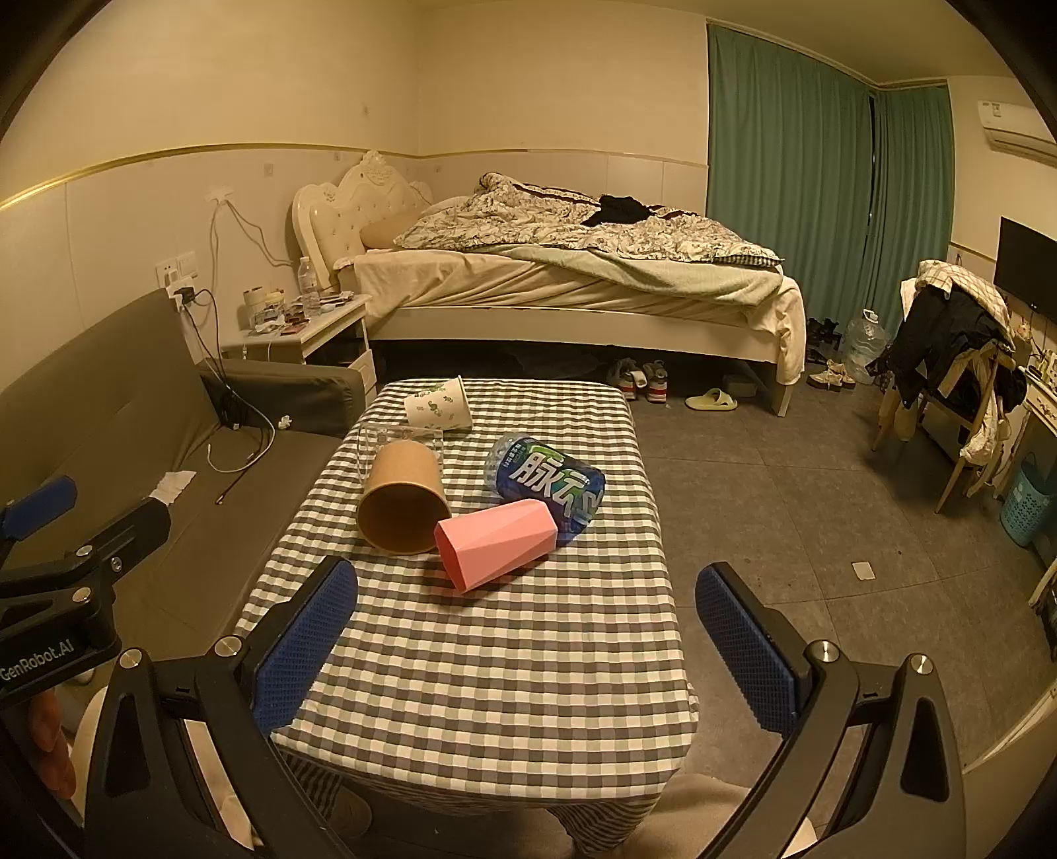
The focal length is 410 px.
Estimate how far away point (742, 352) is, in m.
1.464
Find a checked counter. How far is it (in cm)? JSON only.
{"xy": [476, 668], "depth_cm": 28.0}
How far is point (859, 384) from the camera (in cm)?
194.3
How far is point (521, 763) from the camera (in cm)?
21.5
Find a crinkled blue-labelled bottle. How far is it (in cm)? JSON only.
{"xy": [549, 486], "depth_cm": 37.3}
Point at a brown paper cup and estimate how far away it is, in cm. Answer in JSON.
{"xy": [403, 506], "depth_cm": 40.7}
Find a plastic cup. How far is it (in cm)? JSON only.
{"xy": [497, 542], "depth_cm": 32.4}
